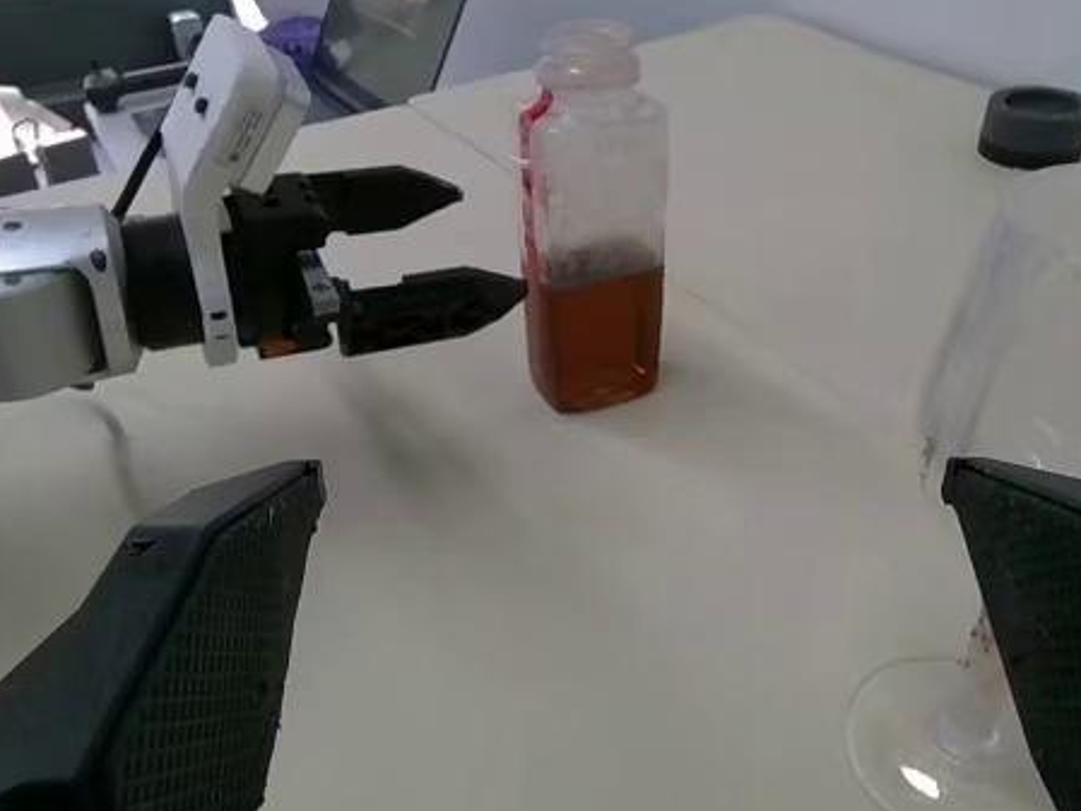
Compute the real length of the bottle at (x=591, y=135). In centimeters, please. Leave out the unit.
15

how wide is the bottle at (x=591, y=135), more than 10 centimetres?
No.

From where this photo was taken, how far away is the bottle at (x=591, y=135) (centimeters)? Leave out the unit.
34

